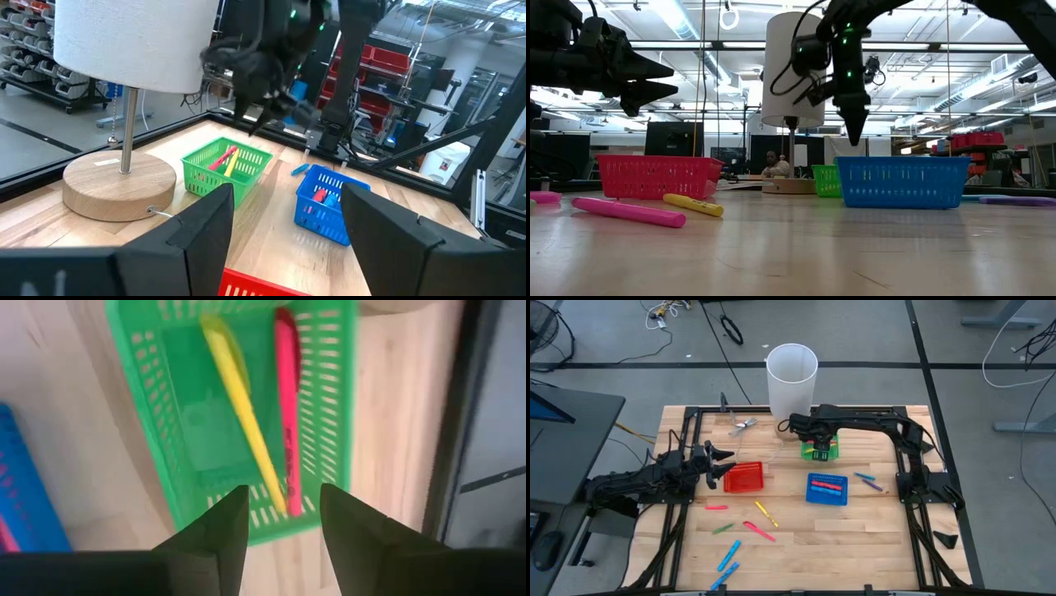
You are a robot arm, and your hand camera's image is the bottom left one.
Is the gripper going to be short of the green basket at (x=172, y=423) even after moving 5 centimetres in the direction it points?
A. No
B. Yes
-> B
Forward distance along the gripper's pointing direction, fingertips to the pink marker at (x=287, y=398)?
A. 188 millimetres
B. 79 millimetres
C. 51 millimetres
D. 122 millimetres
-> B
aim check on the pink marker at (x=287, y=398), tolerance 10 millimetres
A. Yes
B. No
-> B
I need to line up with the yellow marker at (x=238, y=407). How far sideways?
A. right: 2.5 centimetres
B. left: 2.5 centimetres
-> B
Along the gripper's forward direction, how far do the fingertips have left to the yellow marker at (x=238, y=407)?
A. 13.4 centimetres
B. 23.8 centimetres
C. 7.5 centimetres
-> C
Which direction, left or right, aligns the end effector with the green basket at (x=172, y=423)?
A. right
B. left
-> B
